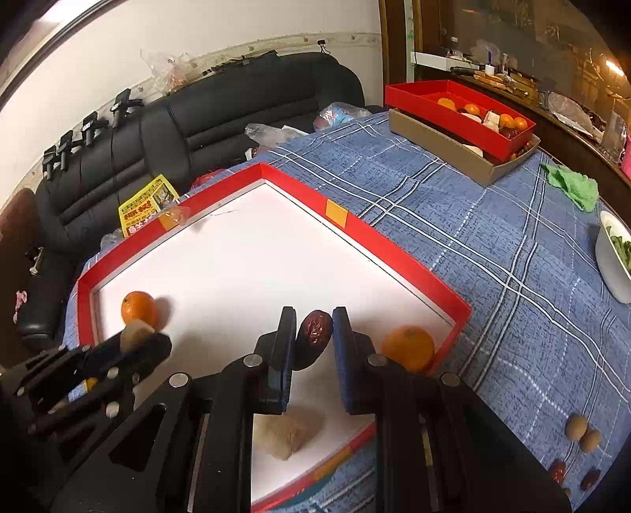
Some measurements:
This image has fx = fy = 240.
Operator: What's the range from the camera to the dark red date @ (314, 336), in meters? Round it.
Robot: 0.11 m or so.
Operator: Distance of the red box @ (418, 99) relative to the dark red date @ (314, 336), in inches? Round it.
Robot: Somewhere around 15 in.
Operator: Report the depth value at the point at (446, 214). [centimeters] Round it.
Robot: It's roughly 22 cm from the lens.
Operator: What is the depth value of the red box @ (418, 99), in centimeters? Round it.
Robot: Around 29 cm.
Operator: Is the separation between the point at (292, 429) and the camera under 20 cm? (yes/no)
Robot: yes
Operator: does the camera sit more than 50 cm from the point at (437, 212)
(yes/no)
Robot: no
